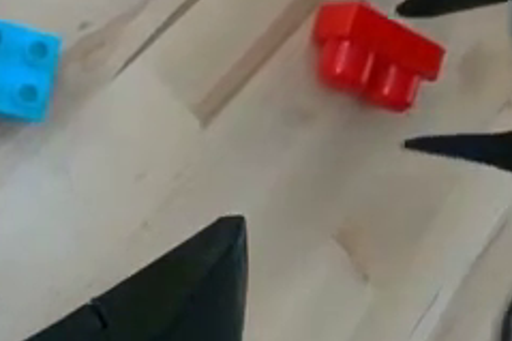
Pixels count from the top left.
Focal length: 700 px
need width of the red block
Measure in millimeters. Number only. 41
Quick one: depth of the red block in millimeters? Number only. 347
Give an estimate of the overall length of the red block. Measure in millimeters. Number only. 69
